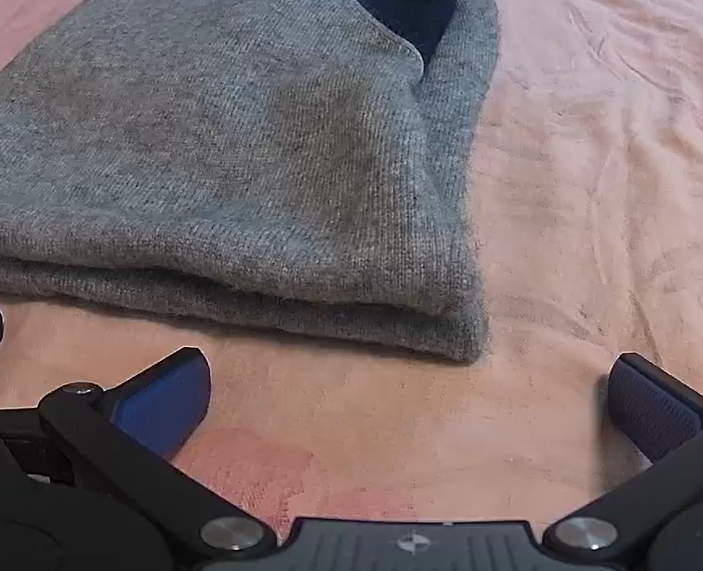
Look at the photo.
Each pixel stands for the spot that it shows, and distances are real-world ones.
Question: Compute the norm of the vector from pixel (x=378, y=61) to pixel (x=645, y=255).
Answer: About 10.4 centimeters

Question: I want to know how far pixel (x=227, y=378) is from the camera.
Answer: About 14.8 centimeters

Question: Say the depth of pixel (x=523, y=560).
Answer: About 5.6 centimeters

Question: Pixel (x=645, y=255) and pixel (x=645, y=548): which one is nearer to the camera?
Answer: Pixel (x=645, y=548)

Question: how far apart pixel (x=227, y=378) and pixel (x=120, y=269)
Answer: About 4.4 centimeters

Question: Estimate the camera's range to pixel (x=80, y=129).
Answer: About 19.4 centimeters

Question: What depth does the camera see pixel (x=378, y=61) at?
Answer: About 18.4 centimeters

